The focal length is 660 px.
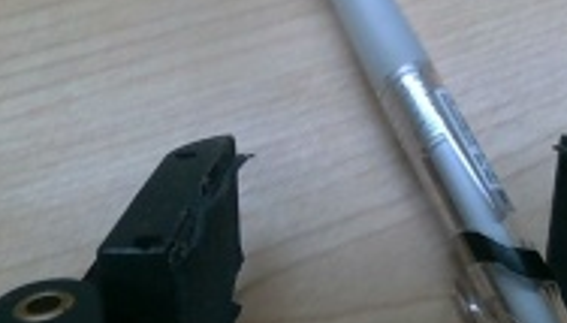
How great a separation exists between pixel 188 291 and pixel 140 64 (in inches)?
2.82

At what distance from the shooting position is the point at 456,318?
0.357ft

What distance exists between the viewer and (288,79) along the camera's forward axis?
0.424 ft

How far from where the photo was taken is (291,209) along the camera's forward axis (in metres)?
0.12

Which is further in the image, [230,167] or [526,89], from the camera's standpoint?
[526,89]

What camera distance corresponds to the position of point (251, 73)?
0.429 ft

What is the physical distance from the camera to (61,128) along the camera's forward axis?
12.9cm

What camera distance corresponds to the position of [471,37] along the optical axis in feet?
0.42

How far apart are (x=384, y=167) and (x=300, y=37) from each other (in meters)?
0.03

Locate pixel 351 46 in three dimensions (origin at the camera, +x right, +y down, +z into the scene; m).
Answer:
(0.014, -0.023, 0.131)

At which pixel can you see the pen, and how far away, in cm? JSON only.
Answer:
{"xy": [432, 128], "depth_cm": 11.5}

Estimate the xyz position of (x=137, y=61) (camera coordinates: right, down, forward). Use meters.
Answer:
(-0.029, -0.020, 0.134)

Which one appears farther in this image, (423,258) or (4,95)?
(4,95)

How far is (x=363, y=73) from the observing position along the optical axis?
12.9 centimetres

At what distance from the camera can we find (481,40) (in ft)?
0.42

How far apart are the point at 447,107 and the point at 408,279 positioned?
0.03 m

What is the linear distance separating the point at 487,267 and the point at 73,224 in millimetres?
73
